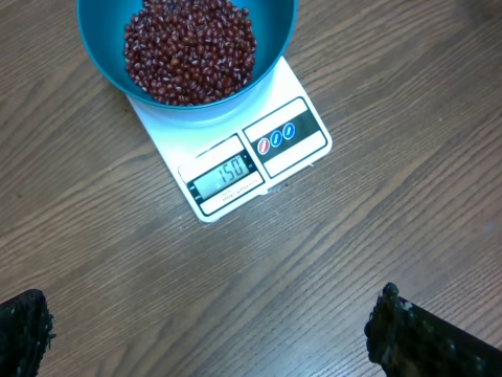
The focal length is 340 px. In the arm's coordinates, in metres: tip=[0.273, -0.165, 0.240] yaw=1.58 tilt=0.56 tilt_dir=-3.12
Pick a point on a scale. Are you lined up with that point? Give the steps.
Scale: at (234, 146)
Where the gripper would land: (216, 249)
Error right in the image ≈ 0.017 m
Error up in the image ≈ 0.101 m
Image right, in the arm's axes = (cos(yaw), sin(yaw)) = (cos(1.58), sin(1.58)) = (-0.009, 1.000)
Image up, in the arm's axes = (-sin(yaw), cos(yaw)) = (-1.000, -0.009)
Move = error right × image right + error up × image up = 0.017 × (-0.009, 1.000) + 0.101 × (-1.000, -0.009) = (-0.101, 0.016) m
New position = tip + move = (0.273, -0.165) + (-0.101, 0.016) = (0.172, -0.149) m
Distance to move = √((-0.101)² + 0.016²) = 0.102 m
Lined up (within 0.02 m)? 0.102 ≥ 0.02, so no
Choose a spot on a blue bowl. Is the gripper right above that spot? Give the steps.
Blue bowl: at (103, 15)
Where the gripper would land: (216, 249)
Error right in the image ≈ -0.098 m
Error up in the image ≈ 0.199 m
Image right, in the arm's axes = (cos(yaw), sin(yaw)) = (cos(1.58), sin(1.58)) = (-0.009, 1.000)
Image up, in the arm's axes = (-sin(yaw), cos(yaw)) = (-1.000, -0.009)
Move = error right × image right + error up × image up = -0.098 × (-0.009, 1.000) + 0.199 × (-1.000, -0.009) = (-0.198, -0.100) m
New position = tip + move = (0.273, -0.165) + (-0.198, -0.100) = (0.075, -0.265) m
Distance to move = √((-0.198)² + (-0.100)²) = 0.222 m
Lined up (within 0.02 m)? 0.222 ≥ 0.02, so no
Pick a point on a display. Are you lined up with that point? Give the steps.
Display: at (232, 171)
Where the gripper would land: (216, 249)
Error right in the image ≈ 0.015 m
Error up in the image ≈ 0.077 m
Image right, in the arm's axes = (cos(yaw), sin(yaw)) = (cos(1.58), sin(1.58)) = (-0.009, 1.000)
Image up, in the arm's axes = (-sin(yaw), cos(yaw)) = (-1.000, -0.009)
Move = error right × image right + error up × image up = 0.015 × (-0.009, 1.000) + 0.077 × (-1.000, -0.009) = (-0.077, 0.014) m
New position = tip + move = (0.273, -0.165) + (-0.077, 0.014) = (0.196, -0.151) m
Distance to move = √((-0.077)² + 0.014²) = 0.078 m
Lined up (within 0.02 m)? 0.078 ≥ 0.02, so no
